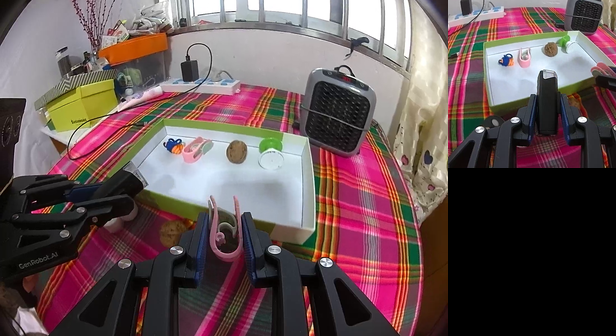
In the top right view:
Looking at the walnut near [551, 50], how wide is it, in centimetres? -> Maybe 3.2 cm.
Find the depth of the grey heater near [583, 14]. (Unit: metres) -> 0.303 m.
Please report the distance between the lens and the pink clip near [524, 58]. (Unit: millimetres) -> 227 mm, roughly.
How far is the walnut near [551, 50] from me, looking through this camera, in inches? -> The walnut near [551, 50] sits about 9.6 in away.
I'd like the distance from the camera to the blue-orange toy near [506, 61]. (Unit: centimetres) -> Roughly 20.9 cm.
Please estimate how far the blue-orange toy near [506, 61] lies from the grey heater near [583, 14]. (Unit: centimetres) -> Roughly 24.7 cm in a straight line.
